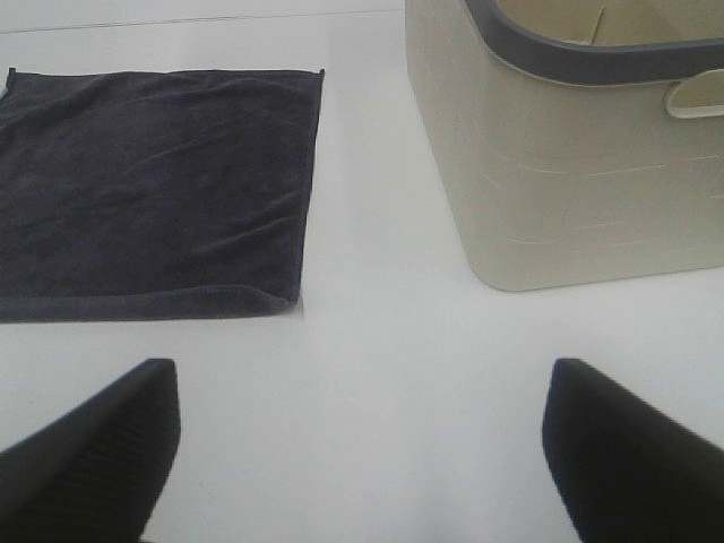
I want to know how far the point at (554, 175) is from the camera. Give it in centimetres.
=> That's 31.6 cm.
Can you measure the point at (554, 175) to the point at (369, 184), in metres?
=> I'd say 0.214 m.
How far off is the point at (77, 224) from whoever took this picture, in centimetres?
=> Its depth is about 48.5 cm.
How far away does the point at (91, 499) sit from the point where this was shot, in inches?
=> It's roughly 3.3 in from the lens.
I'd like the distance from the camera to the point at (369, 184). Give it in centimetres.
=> Close to 50.4 cm.
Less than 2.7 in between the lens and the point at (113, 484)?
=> No
